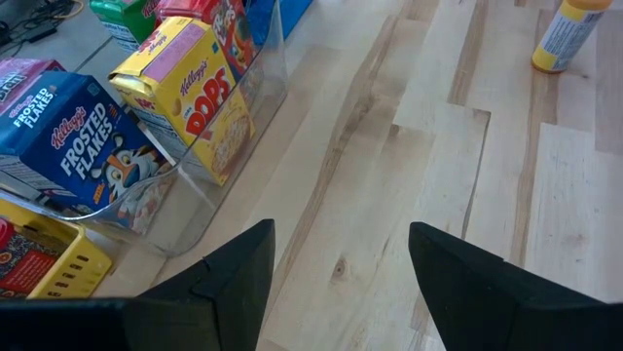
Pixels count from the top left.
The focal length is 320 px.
For this image, determine the depth of the spot at pixel [18, 55].
A: 208.3cm B: 423.6cm
=> A
How far does the spot at pixel [279, 273] lie from the point of view of this shot?
A: 6.1cm B: 25.3cm C: 12.4cm D: 3.0cm
=> B
Is distance camera to the spot at pixel [339, 141] smaller than 20cm?
A: No B: Yes
=> A
